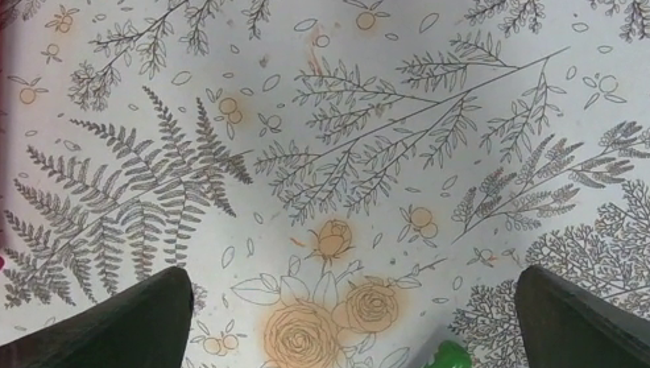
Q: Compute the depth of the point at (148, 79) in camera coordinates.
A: Around 29.2 centimetres
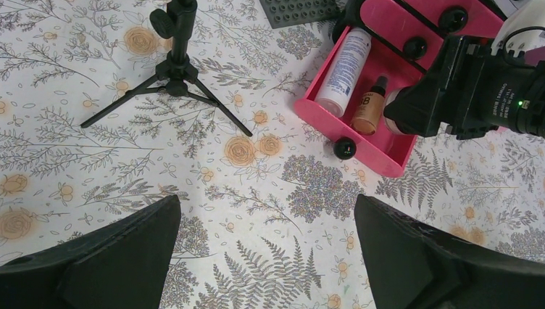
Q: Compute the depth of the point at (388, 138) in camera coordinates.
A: Around 47.2 centimetres
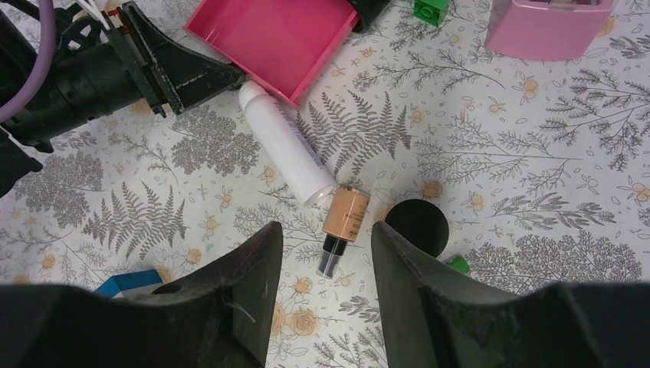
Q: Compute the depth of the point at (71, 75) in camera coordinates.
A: Around 27.9 centimetres
